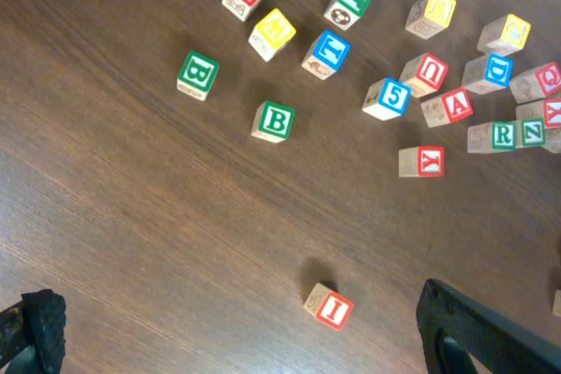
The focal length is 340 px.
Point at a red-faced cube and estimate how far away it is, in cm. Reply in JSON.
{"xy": [328, 306], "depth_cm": 32.8}
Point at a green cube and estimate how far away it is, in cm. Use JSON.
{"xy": [199, 71], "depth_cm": 30.8}
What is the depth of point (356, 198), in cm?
36.5
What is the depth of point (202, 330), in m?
0.34
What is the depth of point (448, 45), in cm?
38.3
